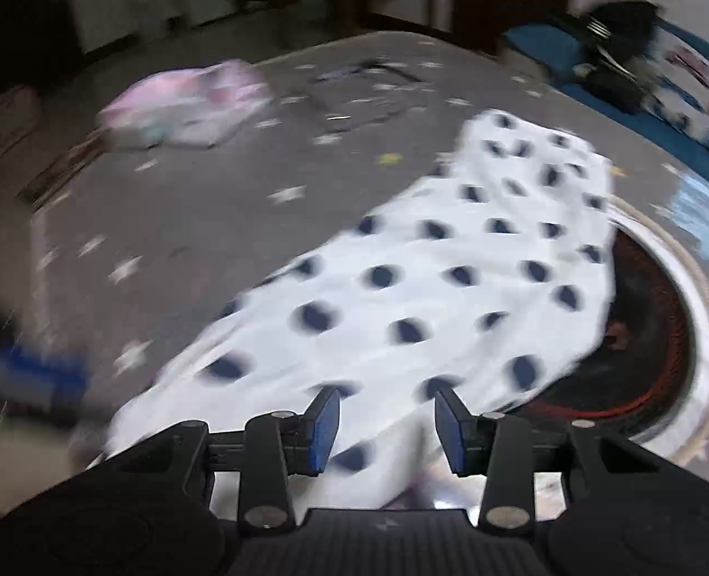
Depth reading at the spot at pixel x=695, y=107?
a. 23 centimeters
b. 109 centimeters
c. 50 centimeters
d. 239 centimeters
b. 109 centimeters
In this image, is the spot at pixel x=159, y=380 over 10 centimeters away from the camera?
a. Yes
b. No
a. Yes
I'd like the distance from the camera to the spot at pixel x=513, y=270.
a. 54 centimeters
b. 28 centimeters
b. 28 centimeters
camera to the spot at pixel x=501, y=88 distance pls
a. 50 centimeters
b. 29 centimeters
a. 50 centimeters
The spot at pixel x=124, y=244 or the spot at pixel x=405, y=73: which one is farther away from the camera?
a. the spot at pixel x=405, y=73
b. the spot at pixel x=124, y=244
a. the spot at pixel x=405, y=73
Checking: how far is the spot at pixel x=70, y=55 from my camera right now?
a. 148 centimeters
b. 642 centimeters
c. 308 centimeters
c. 308 centimeters
